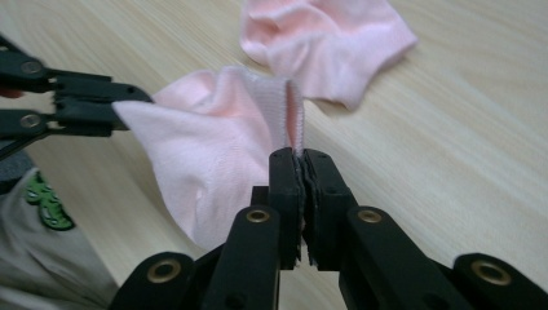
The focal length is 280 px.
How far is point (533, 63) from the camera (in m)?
0.178
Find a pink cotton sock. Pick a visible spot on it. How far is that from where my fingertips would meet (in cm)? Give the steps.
Where the fingertips would meet: pixel (295, 171), depth ≈ 11.2 cm
Pink cotton sock: pixel (326, 41), depth ≈ 17.8 cm
Ahead = object depth - fingertip depth = 17.8 - 11.2 = 6.6 cm
Right of the fingertips ≈ 2.5 cm
Down from the fingertips ≈ -7.8 cm
Total distance = √(ahead² + right² + down²) = √(6.6² + 2.5² + (-7.8)²) = 10.5 cm
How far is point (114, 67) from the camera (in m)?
0.219
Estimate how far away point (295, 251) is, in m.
0.077
